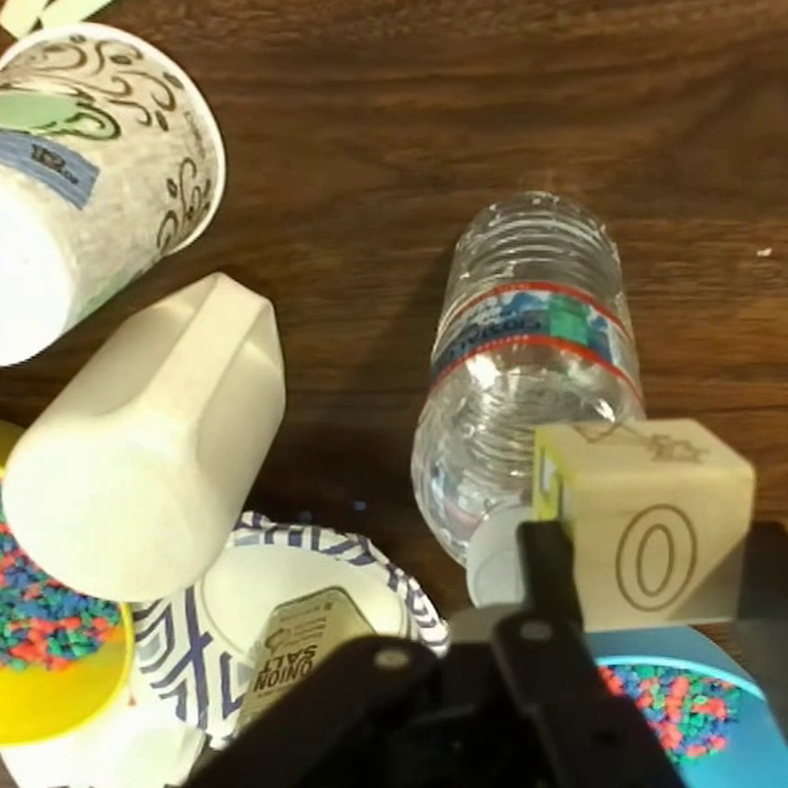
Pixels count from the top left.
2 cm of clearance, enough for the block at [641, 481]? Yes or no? No.
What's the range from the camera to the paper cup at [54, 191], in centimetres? 27.6 cm.
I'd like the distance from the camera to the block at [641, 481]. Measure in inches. 6.2 in.
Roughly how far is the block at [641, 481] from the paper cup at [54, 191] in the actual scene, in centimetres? 20.4 cm.
